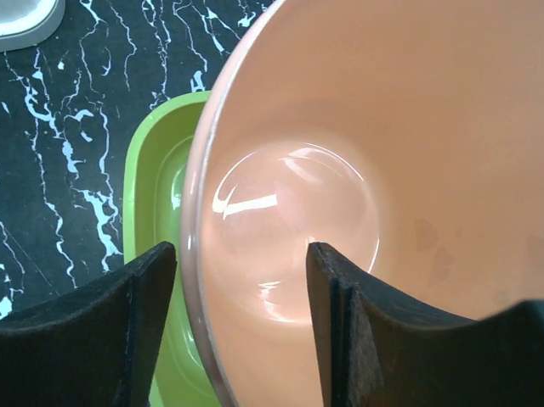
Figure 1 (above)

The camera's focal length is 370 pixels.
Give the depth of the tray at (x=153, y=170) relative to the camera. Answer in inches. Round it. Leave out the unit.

12

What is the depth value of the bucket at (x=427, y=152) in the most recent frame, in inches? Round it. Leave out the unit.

9

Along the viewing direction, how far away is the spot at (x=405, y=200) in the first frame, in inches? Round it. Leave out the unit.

9

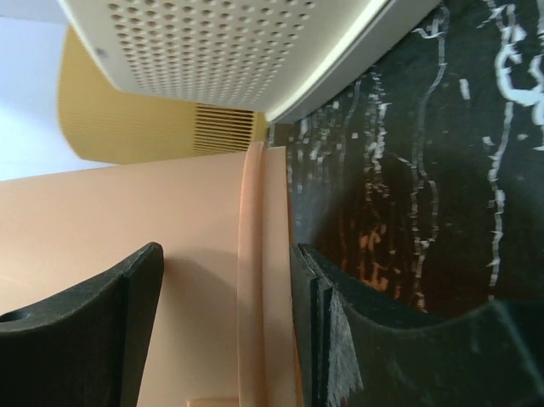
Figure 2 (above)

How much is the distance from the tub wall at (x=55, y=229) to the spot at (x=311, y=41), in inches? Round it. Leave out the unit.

7

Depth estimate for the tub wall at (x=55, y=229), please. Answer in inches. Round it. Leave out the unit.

6

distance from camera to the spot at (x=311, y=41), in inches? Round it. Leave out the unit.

9

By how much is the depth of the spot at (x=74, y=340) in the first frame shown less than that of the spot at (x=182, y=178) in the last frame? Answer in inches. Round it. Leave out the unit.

4

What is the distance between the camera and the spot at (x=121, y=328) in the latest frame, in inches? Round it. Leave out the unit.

4

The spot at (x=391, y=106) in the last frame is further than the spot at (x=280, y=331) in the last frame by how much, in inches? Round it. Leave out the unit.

3

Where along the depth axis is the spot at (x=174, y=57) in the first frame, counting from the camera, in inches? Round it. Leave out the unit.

14

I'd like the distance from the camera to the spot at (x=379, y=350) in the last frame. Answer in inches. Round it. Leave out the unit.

2

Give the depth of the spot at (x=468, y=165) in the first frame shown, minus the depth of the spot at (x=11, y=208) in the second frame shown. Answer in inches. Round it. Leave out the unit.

2

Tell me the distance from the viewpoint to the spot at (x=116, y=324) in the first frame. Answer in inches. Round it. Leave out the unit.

3

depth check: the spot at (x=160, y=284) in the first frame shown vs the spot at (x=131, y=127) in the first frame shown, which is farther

spot at (x=131, y=127) in the first frame shown

